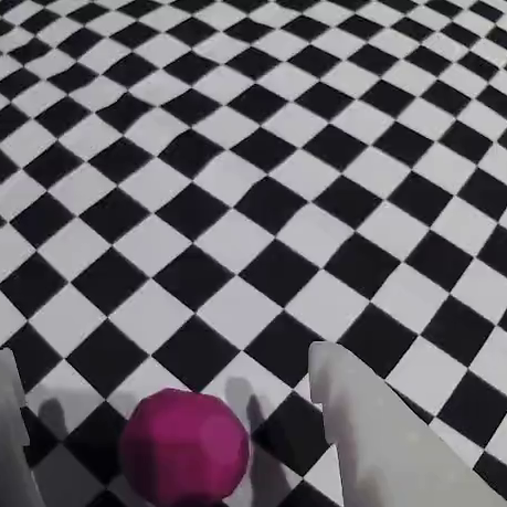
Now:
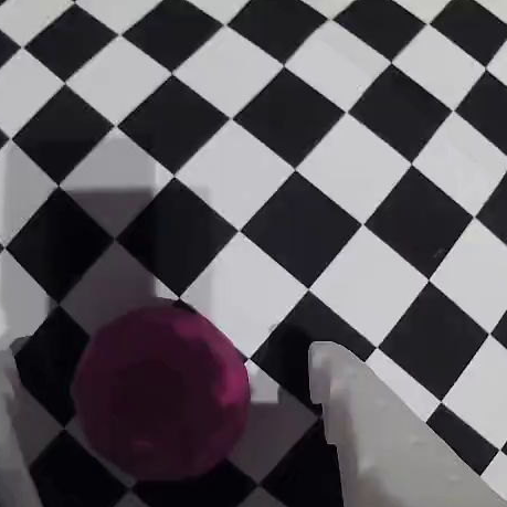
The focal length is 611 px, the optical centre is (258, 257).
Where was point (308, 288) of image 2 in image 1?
[293, 390]
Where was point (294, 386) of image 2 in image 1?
[284, 457]
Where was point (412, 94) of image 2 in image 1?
[370, 251]
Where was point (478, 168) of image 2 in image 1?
[422, 301]
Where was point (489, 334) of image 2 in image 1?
[435, 417]
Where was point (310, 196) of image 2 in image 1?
[294, 327]
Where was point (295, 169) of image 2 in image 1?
[283, 309]
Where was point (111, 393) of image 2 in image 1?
[151, 437]
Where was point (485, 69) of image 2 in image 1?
[428, 227]
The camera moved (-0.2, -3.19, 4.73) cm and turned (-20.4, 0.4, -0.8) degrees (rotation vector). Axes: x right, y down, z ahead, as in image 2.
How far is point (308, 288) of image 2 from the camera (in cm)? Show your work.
In image 1: (293, 390)
Lens distortion: small
Without the rotation = (293, 390) rotated by (20.4, -0.4, 0.8) degrees = (288, 170)
Parallax in y = 170 - 288 = -118 px
Pixels from centre = 170 - 257 = -87 px
Depth = (focal length * move down - pixels from centre * move ahead) / parallax = (611 * (-3.19) - (-87) * 4.73) / (-118) = (-1949.09 - (-411.51)) / (-118) = -1537.58 / (-118) = 13.0 cm
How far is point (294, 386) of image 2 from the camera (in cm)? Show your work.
In image 1: (284, 457)
Lens distortion: too large to triangulate
Depth ~ 12.9 cm
